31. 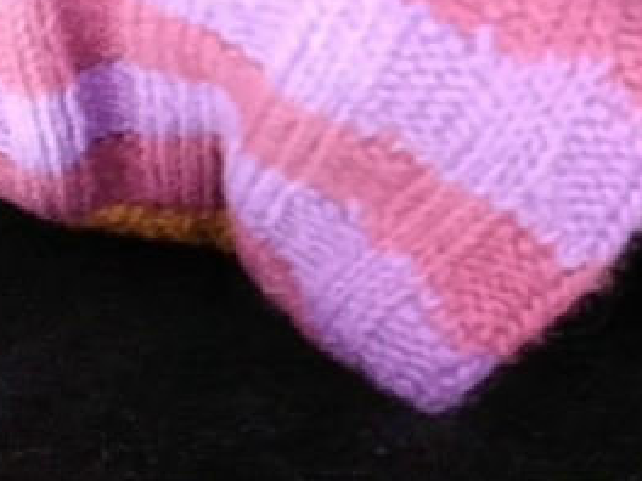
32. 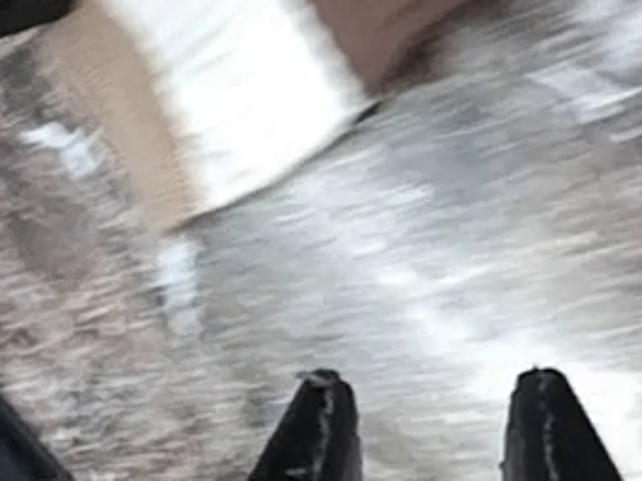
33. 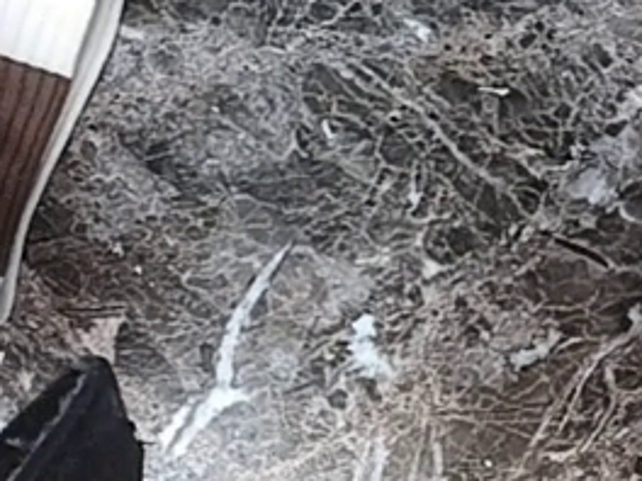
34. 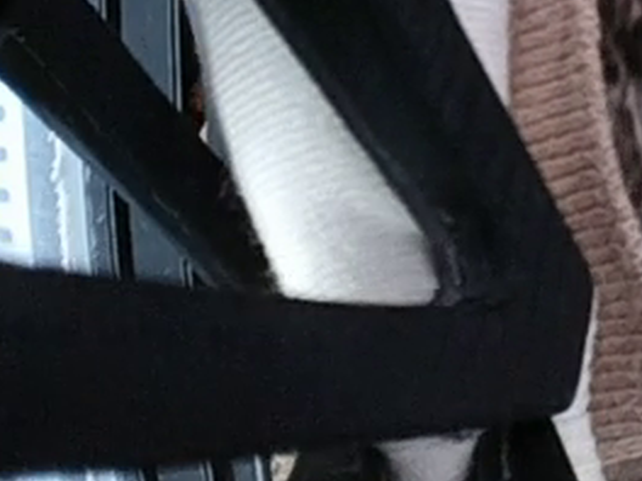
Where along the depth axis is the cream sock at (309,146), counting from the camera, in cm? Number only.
6.9
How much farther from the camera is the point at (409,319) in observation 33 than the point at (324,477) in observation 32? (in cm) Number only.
17.0
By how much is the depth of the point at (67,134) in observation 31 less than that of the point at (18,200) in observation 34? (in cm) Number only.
14.8
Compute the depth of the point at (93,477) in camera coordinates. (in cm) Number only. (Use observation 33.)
8.8
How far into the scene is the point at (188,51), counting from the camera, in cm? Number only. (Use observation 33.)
25.0
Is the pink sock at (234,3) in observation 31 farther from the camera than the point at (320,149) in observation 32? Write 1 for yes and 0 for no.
0
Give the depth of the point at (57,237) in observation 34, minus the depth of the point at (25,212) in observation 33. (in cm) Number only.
-6.3
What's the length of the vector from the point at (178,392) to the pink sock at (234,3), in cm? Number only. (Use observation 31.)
3.1
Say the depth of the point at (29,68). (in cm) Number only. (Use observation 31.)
5.6
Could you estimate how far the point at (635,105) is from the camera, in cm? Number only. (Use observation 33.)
23.0
